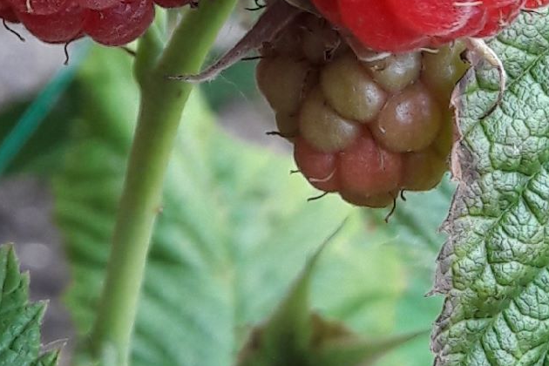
Length of the straight line joining the surface at column 484, row 214 and the unripe green raspberry at column 361, row 112? No need to be exact.
1 centimeter
Checking: how far is the surface at column 281, row 32 from my camera right now?
A. 10 centimeters B. 19 centimeters C. 6 centimeters D. 3 centimeters
A
How far from the surface at column 281, row 32 is the surface at column 546, row 107? No need to be exact.
2 centimeters
Distance of the surface at column 484, row 214 from the lens?
A. 10 centimeters B. 23 centimeters C. 49 centimeters
A
Is the unripe green raspberry at column 361, row 112 nearer than 5 centimeters to the camera or not?
A. Yes B. No
B
How far from the camera would you say the surface at column 399, row 109 is?
A. 29 centimeters B. 6 centimeters C. 17 centimeters D. 10 centimeters
D
